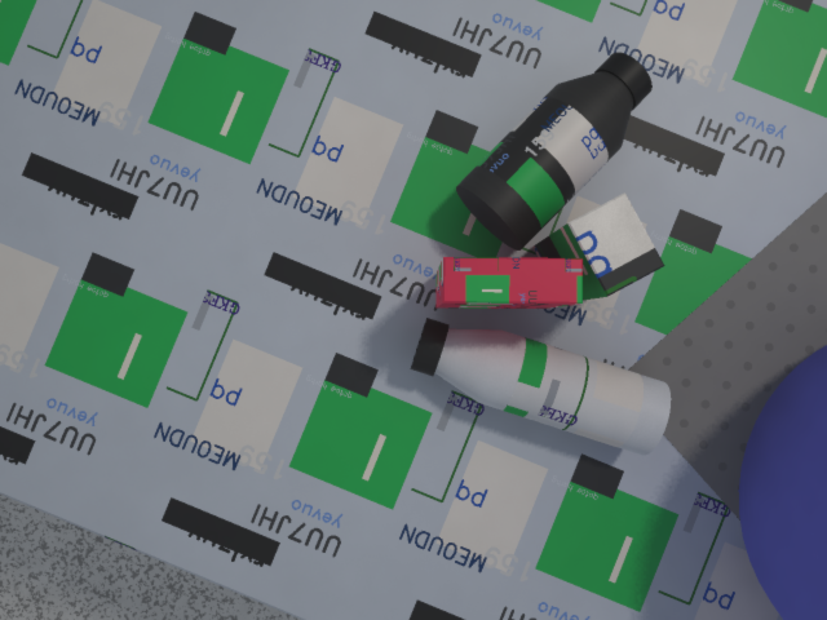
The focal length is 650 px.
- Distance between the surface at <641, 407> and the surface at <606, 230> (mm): 102 mm
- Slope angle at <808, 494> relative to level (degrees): 85°
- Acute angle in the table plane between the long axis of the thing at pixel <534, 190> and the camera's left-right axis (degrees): 46°
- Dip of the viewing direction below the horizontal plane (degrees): 89°
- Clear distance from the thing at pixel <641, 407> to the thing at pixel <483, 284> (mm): 7 mm
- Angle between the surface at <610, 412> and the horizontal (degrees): 9°
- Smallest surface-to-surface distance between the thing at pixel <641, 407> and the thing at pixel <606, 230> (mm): 26 mm
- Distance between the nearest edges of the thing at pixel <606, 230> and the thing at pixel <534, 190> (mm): 4 mm
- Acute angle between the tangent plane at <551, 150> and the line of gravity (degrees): 88°
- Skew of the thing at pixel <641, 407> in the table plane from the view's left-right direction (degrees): 18°
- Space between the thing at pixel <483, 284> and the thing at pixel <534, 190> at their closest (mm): 11 mm
